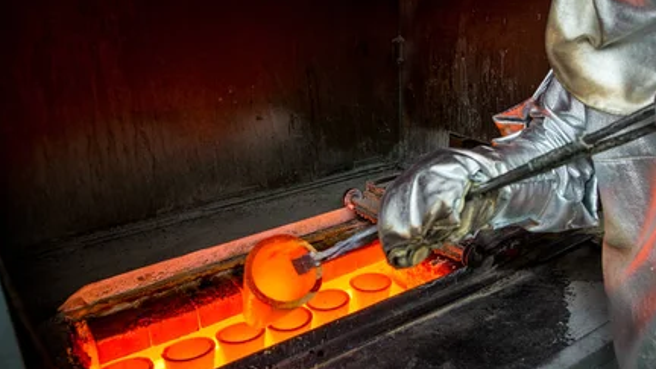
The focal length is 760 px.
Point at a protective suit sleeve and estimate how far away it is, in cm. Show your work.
Pixel: (515, 204)
Edge pixels: (381, 234), (582, 131)
Apparent span = sqrt((582 - 381)^2 + (234 - 131)^2) = 226 px
Physical span ≈ 43.4 cm
Depth = focal length * physical span / apparent span = 760 * 43.4 / 226 = 145.9 cm
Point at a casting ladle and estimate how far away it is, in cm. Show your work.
Pixel: (518, 173)
Edge pixels: (296, 268), (655, 116)
Apparent span = sqrt((655 - 296)^2 + (268 - 116)^2) = 390 px
Physical span ≈ 60.9 cm
Depth = focal length * physical span / apparent span = 760 * 60.9 / 390 = 118.7 cm
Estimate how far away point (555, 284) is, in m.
1.932
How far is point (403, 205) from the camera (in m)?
1.402
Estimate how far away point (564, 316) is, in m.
1.786
